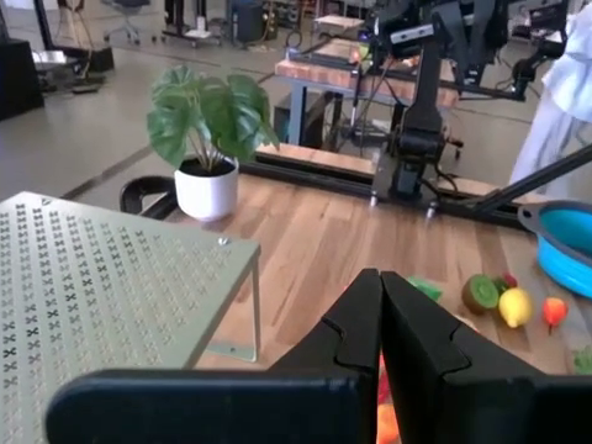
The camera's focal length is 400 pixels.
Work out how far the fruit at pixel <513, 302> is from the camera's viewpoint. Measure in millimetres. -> Around 511 mm.
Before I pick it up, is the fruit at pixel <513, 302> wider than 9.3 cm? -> No.
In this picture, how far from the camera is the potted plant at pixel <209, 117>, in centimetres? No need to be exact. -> Around 50 cm.
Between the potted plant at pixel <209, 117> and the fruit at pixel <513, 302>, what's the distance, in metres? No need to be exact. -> Around 0.45 m.
